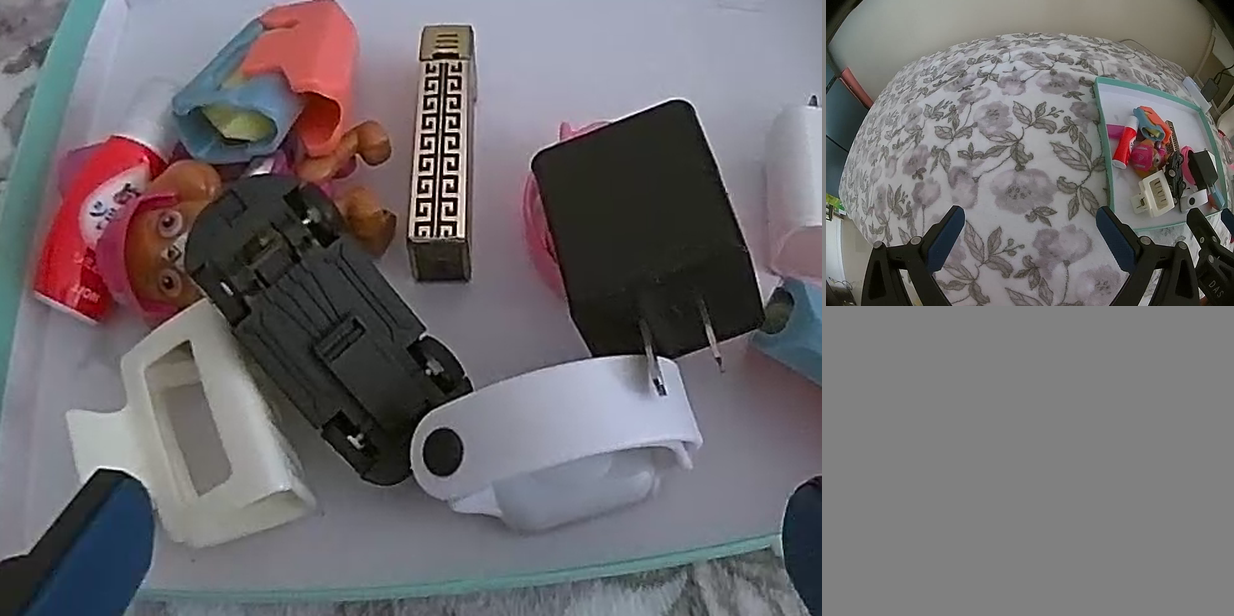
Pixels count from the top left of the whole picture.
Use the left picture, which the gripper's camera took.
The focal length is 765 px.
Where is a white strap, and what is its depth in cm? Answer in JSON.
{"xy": [561, 434], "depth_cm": 14.1}
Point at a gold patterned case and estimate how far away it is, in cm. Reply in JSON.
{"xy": [443, 150], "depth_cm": 20.6}
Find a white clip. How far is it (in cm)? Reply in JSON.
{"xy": [202, 434], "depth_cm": 17.0}
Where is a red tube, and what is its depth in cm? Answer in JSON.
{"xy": [91, 236], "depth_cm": 19.6}
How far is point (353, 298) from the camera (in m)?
0.17
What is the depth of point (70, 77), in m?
0.24
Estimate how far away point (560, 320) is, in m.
0.20
